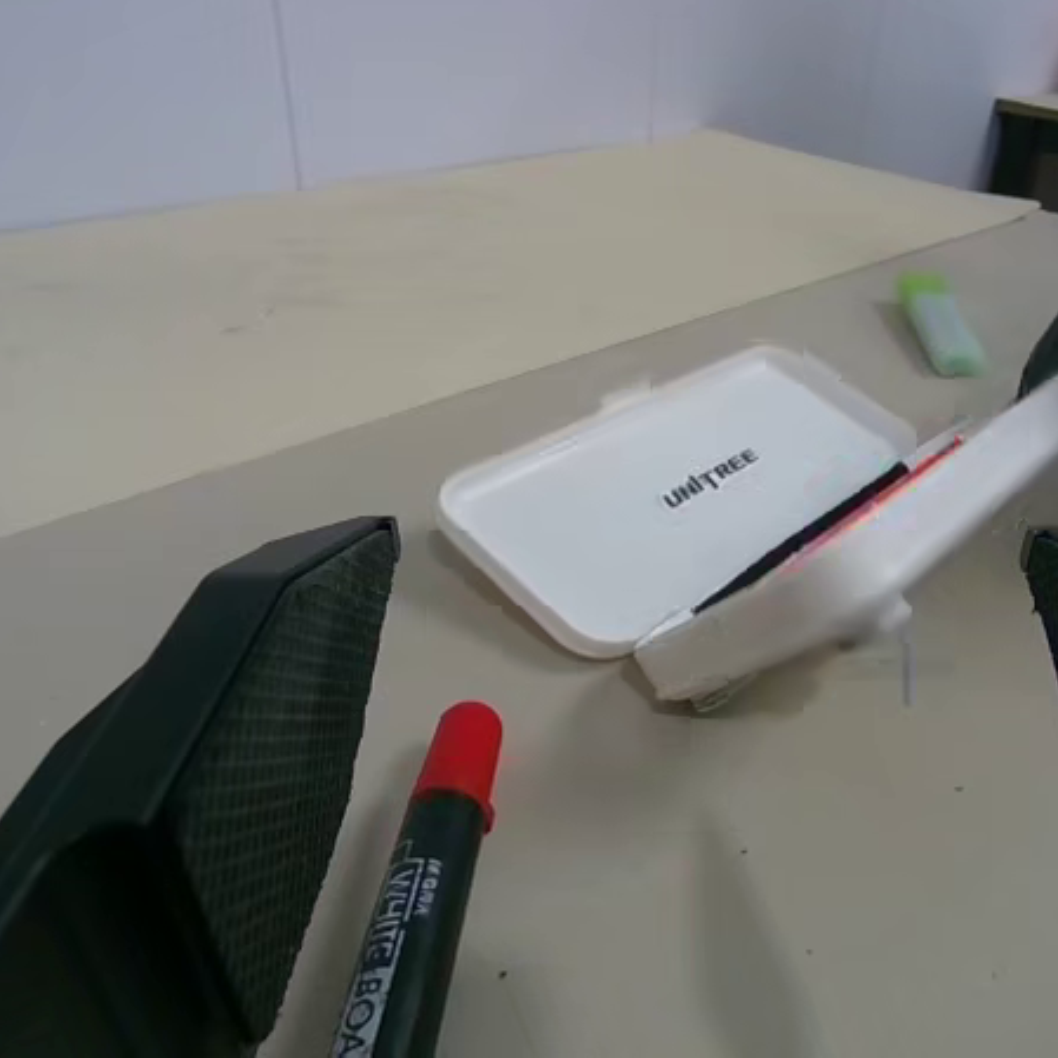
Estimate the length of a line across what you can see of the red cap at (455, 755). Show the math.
Physical size: about 1.6 cm
Edges: (429, 746), (493, 770)
Apparent size = sqrt((493 - 429)^2 + (770 - 746)^2) = 68 px
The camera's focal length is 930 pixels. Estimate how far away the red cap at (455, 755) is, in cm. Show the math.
Depth = focal length * physical size / apparent size = 930 * 1.6 / 68 = 21.9 cm
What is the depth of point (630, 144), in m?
0.878
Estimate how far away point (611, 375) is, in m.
0.432
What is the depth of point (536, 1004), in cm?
18.1
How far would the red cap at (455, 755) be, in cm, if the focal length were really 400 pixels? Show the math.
Depth = focal length * physical size / apparent size = 400 * 1.6 / 68 = 9.4 cm
